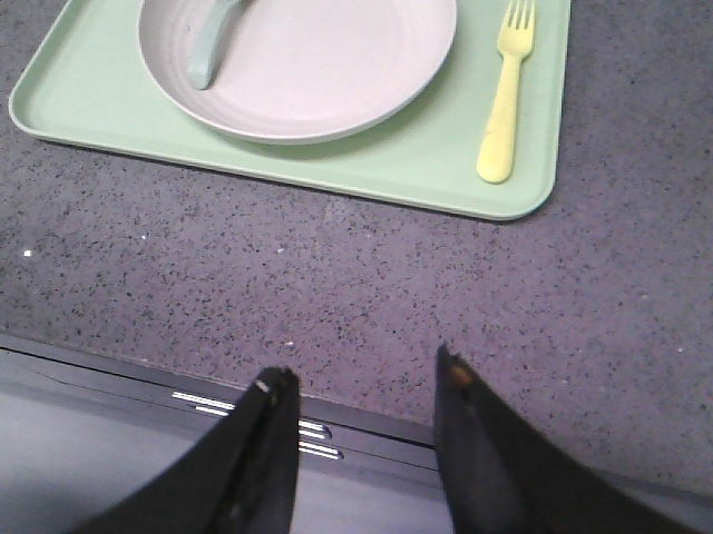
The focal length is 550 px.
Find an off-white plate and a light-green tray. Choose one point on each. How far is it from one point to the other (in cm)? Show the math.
Off-white plate: at (313, 71), depth: about 40.1 cm
Light-green tray: at (85, 91), depth: about 40.1 cm
Difference across the image: about 16.6 cm
Depth difference = 40.1 - 40.1 = 0.0 cm
Distance = sqrt(difference across the image^2 + depth difference^2) = sqrt(16.6^2 + 0.0^2) = 16.6 cm
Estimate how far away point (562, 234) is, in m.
0.34
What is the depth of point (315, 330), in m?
0.32
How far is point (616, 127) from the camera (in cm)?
37.3
